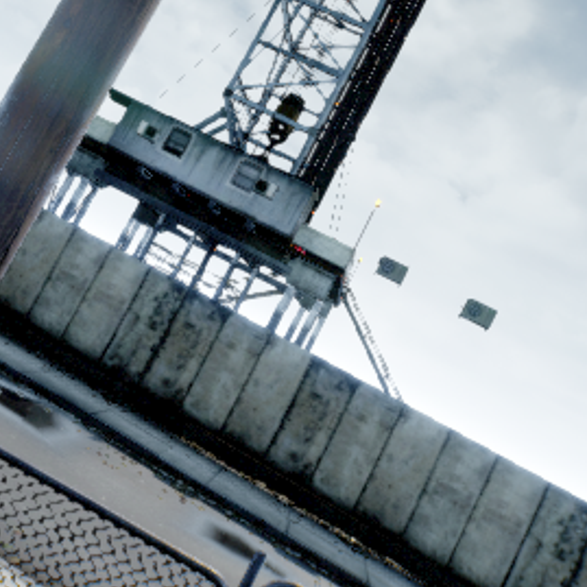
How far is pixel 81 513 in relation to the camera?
1042 centimetres

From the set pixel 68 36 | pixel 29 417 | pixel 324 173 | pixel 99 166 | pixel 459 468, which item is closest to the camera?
pixel 68 36

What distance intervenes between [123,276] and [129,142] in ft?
20.1

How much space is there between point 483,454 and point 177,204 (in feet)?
44.2

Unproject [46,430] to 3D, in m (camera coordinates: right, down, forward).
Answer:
(-4.72, 2.55, 13.19)

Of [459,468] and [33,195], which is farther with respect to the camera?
[459,468]

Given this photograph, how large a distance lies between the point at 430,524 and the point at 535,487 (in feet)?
8.48

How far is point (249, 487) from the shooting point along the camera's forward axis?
17.0 meters

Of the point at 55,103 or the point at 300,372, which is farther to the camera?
the point at 300,372

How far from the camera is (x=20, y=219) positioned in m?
1.61

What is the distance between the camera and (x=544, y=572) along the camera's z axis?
17.4 meters

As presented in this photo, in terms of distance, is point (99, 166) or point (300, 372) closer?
point (300, 372)

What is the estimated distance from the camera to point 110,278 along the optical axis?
1851cm

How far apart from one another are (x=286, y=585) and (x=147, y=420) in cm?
1369

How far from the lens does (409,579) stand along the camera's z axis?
16.9 meters

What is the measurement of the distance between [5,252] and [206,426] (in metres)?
16.9

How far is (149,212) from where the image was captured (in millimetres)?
33220

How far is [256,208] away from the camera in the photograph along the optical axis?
2211cm

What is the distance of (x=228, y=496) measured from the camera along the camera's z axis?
49.6 feet

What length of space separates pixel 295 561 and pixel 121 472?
3.79 metres

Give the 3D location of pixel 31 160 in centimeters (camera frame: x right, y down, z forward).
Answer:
(-62, -32, 157)

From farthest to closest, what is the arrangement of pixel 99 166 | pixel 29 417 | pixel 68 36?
1. pixel 99 166
2. pixel 29 417
3. pixel 68 36

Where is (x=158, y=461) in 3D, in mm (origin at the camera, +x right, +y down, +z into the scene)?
(-2934, 3480, 15037)
